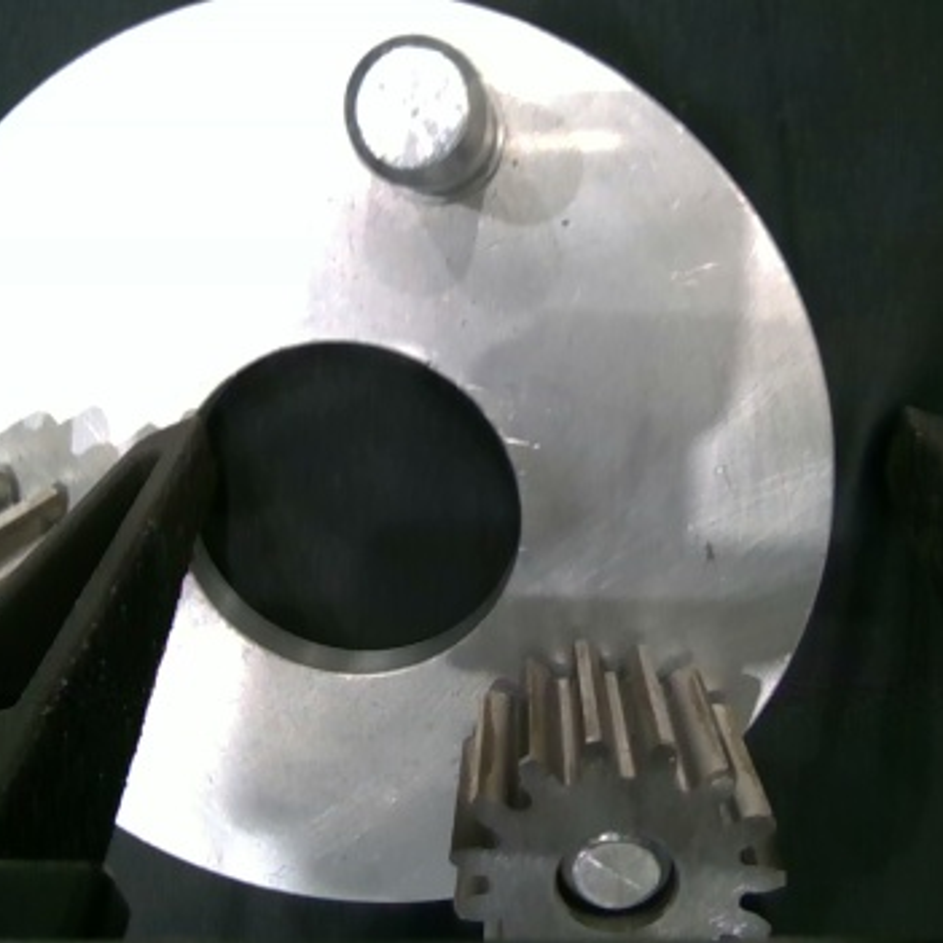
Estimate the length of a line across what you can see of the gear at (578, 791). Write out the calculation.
Real span ≈ 3.7 cm
Endpoints: (460, 791), (761, 791)
Span in the image = 761 − 460 = 301 px
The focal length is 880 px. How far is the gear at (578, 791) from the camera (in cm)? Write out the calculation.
Depth = focal length × real span / span in the image = 880 × 3.7 / 301 = 10.8 cm
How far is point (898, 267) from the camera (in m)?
0.115
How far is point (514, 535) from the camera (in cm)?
12.9
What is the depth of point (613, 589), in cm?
12.7
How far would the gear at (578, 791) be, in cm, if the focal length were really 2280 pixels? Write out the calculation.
Depth = focal length × real span / span in the image = 2280 × 3.7 / 301 = 28.0 cm
